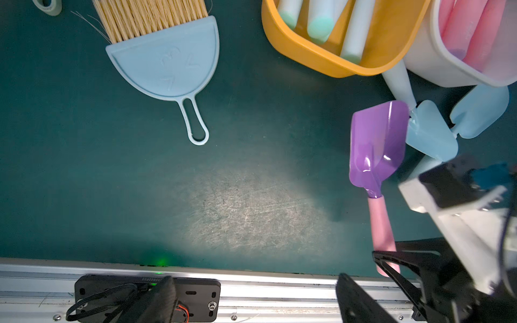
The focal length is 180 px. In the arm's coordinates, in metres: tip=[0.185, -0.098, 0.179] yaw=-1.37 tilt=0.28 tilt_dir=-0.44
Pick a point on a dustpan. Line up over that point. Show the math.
Dustpan: pixel (167, 63)
Spot straight below the gripper: (235, 177)
Gap right in the image: about -0.074 m
Gap up in the image: about 0.133 m
Image right, in the arm's axes = (cos(yaw), sin(yaw)) = (cos(-1.37), sin(-1.37)) = (0.199, -0.980)
Image up, in the arm's axes = (-sin(yaw), cos(yaw)) = (0.980, 0.199)
Move = gap right * image right + gap up * image up = -0.074 * (0.199, -0.980) + 0.133 * (0.980, 0.199) = (0.116, 0.099) m
Target = tip + move = (0.185, -0.098) + (0.116, 0.099) = (0.301, 0.001) m
Distance to move = sqrt(0.116^2 + 0.099^2) = 0.153 m
Lined up before moving (within 0.02 m)? 0.153 >= 0.02, so no
